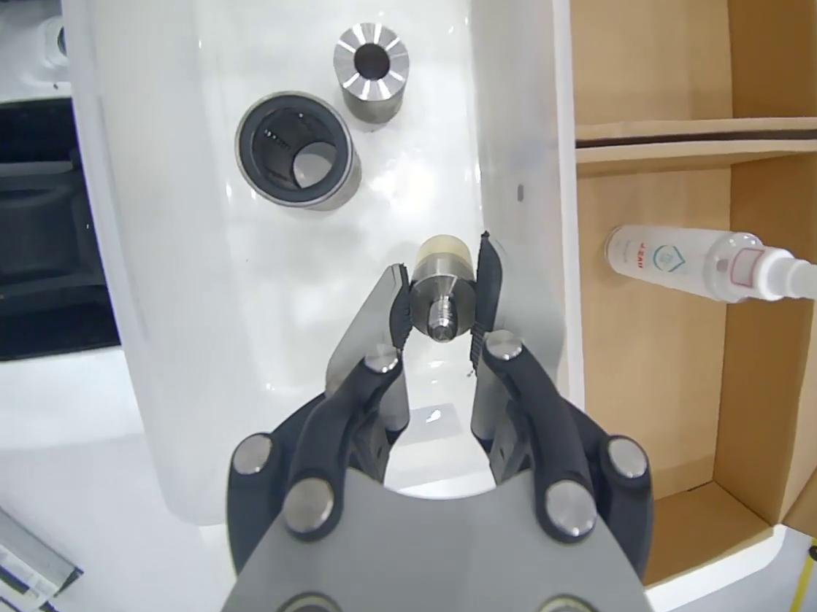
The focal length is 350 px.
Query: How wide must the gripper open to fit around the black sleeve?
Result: 5.3 cm
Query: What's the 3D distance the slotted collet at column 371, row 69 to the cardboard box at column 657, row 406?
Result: 34.2 cm
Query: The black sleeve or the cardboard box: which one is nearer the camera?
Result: The black sleeve
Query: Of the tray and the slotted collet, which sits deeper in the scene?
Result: The tray
